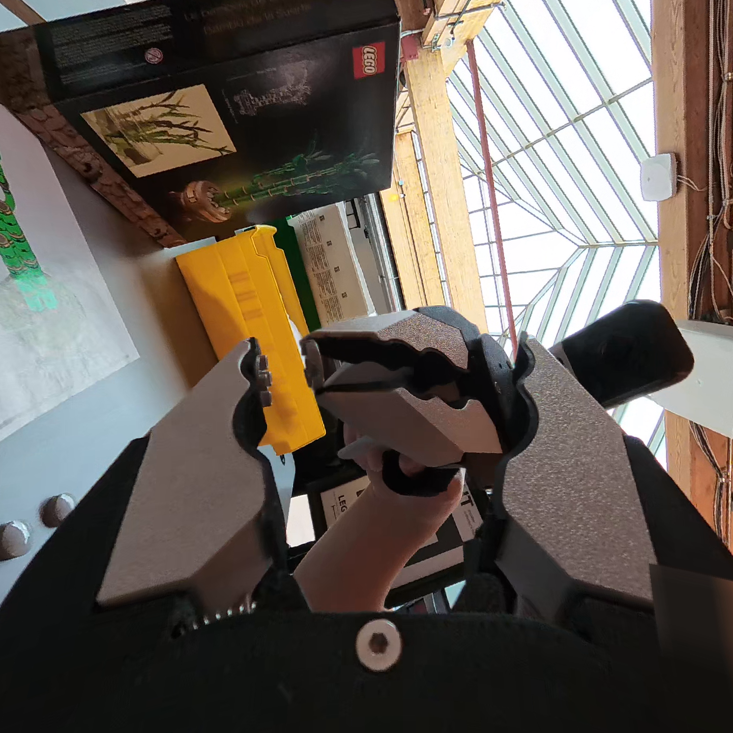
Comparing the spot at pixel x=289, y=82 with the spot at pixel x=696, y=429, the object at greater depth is the spot at pixel x=696, y=429.
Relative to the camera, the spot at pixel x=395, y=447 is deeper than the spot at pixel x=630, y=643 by 0.089m.
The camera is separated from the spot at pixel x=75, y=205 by 0.309m.
